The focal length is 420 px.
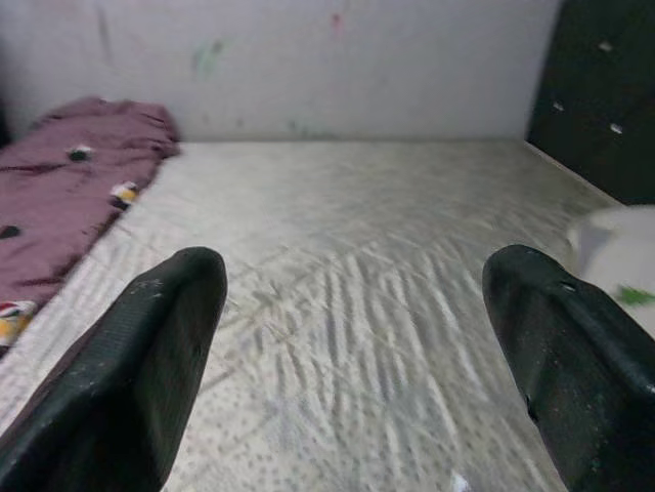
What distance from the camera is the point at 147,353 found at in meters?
0.062

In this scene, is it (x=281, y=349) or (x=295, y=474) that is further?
(x=281, y=349)

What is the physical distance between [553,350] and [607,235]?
0.727 m

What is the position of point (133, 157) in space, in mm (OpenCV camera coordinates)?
(-549, -251, 1155)

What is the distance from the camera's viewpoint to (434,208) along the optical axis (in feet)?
3.264

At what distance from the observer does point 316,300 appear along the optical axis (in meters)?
0.705

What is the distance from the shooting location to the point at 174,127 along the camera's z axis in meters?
1.360

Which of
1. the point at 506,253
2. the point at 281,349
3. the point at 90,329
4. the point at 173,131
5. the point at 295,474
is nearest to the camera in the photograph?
the point at 90,329

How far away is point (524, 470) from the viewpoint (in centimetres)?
45.5

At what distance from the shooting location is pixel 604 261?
1.955 ft

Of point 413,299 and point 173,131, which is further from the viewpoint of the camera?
point 173,131

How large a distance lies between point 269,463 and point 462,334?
342 mm

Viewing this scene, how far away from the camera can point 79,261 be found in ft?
2.622

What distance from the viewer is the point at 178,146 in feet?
4.358

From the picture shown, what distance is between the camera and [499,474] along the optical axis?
1.484 ft

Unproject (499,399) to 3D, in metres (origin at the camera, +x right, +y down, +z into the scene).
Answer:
(0.223, 0.199, 0.536)

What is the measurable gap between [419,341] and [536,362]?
1.859 ft

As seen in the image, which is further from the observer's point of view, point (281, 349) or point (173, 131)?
point (173, 131)

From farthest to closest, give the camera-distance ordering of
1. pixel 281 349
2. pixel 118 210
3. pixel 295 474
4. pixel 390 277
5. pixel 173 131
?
1. pixel 173 131
2. pixel 118 210
3. pixel 390 277
4. pixel 281 349
5. pixel 295 474

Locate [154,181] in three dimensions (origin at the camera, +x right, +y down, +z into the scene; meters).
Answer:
(-0.473, -0.174, 1.111)

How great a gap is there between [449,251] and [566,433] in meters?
0.793

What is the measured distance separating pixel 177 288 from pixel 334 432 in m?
0.473

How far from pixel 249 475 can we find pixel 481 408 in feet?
0.965
